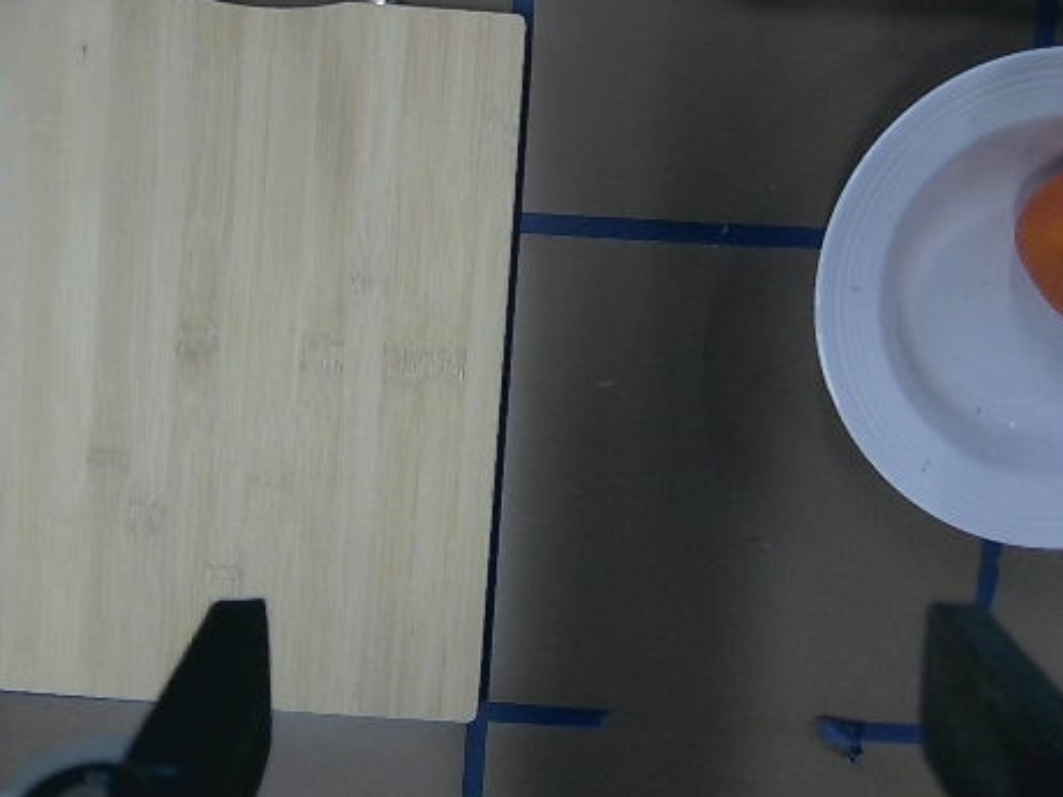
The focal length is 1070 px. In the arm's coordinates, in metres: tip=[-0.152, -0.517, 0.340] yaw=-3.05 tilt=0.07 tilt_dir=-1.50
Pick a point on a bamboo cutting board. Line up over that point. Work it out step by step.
Bamboo cutting board: pixel (248, 209)
Spot straight below the gripper: (535, 347)
Error right in the picture ≈ -0.131 m
Error up in the picture ≈ 0.068 m
Picture right, in the arm's axes = (cos(yaw), sin(yaw)) = (cos(-3.05), sin(-3.05)) = (-0.996, -0.091)
Picture up, in the arm's axes = (-sin(yaw), cos(yaw)) = (0.091, -0.996)
Move = error right · picture right + error up · picture up = -0.131 · (-0.996, -0.091) + 0.068 · (0.091, -0.996) = (0.137, -0.056) m
Goal = tip + move = (-0.152, -0.517) + (0.137, -0.056) = (-0.015, -0.573) m
Distance to move = √(0.137² + (-0.056)²) = 0.148 m
Lined up to begin with (within 0.02 m)? 0.148 ≥ 0.02, so no
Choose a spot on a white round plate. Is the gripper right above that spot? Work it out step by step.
White round plate: pixel (1034, 428)
Spot straight below the gripper: (535, 347)
Error right in the picture ≈ 0.232 m
Error up in the picture ≈ -0.043 m
Picture right, in the arm's axes = (cos(yaw), sin(yaw)) = (cos(-3.05), sin(-3.05)) = (-0.996, -0.091)
Picture up, in the arm's axes = (-sin(yaw), cos(yaw)) = (0.091, -0.996)
Move = error right · picture right + error up · picture up = 0.232 · (-0.996, -0.091) + (-0.043) · (0.091, -0.996) = (-0.235, 0.022) m
Goal = tip + move = (-0.152, -0.517) + (-0.235, 0.022) = (-0.387, -0.495) m
Distance to move = √((-0.235)² + 0.022²) = 0.236 m
Lined up (within 0.02 m)? 0.236 ≥ 0.02, so no
